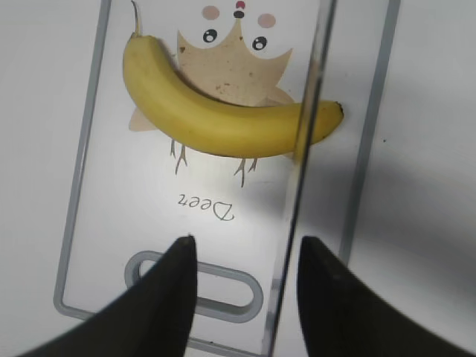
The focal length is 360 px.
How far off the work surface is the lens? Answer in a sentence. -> The camera is at 28.4cm.
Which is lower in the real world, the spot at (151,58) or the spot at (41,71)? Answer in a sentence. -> It's the spot at (41,71).
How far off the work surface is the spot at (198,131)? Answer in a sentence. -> It's 3.4cm up.
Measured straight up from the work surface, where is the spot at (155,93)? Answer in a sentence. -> It's 3.2cm up.
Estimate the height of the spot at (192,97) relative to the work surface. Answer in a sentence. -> It's 2.9cm up.
